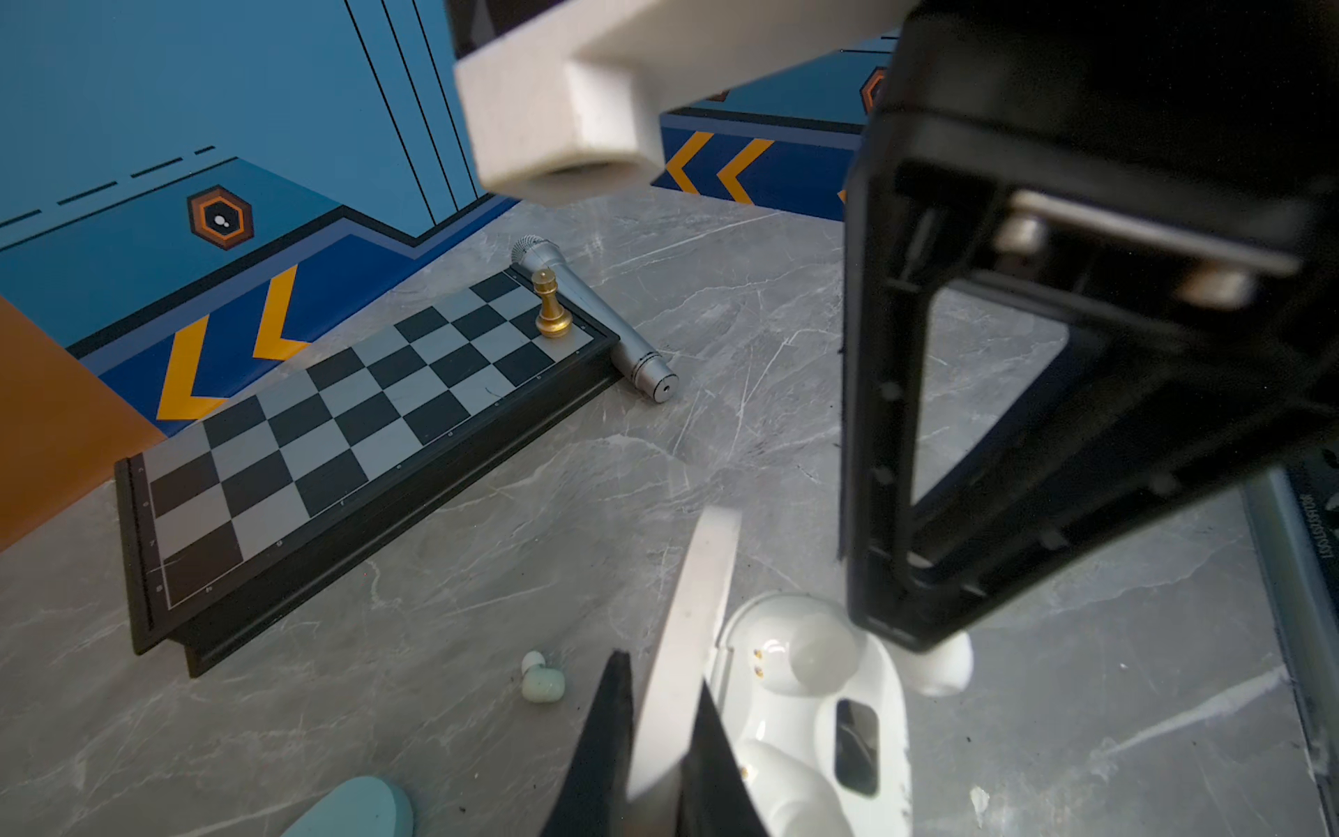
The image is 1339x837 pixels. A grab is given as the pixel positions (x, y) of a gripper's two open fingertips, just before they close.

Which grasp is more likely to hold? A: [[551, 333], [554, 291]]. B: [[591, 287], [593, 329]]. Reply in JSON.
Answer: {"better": "A", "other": "misses"}

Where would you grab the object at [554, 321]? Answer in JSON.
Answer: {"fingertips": [[525, 299], [579, 326]]}

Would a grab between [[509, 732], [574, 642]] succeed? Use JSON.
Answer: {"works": true}

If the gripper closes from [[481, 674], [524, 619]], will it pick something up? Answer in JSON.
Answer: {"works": false, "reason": "misses"}

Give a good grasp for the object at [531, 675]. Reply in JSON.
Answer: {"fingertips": [[513, 721], [568, 649]]}

